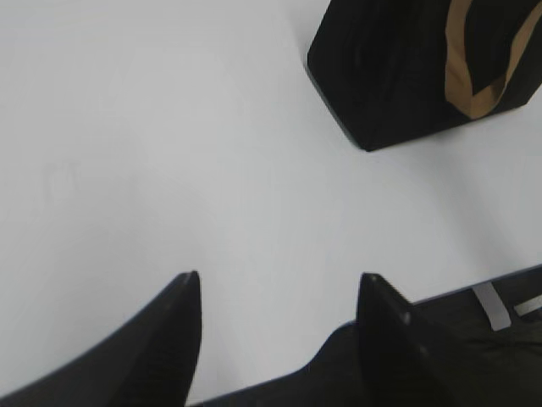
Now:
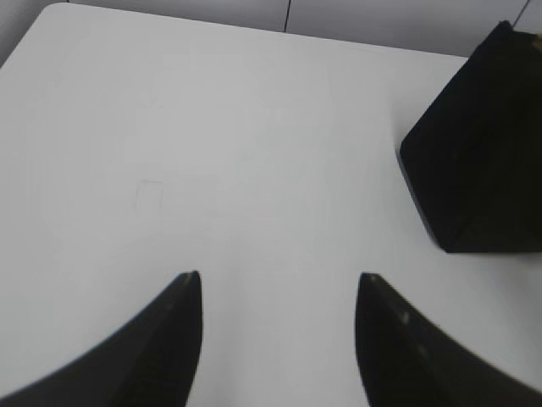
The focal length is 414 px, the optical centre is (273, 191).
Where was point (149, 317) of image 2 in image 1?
on the gripper
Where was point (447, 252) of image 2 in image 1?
[368, 151]
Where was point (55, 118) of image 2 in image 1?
out of view
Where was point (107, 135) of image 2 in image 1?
out of view
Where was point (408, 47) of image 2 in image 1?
out of view
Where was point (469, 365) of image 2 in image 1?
on the gripper
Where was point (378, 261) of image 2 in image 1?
[308, 179]
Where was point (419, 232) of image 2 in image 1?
[340, 140]
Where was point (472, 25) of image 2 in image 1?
out of view
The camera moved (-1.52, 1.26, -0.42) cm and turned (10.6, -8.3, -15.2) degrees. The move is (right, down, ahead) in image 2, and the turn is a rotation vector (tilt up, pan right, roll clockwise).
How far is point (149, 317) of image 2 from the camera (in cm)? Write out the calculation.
Same point in image 1: it moves with the camera, so can't triangulate
Depth ≈ 9.0 cm
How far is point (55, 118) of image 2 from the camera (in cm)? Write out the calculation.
Same point in image 1: out of view, so can't triangulate
Depth ≈ 45.4 cm
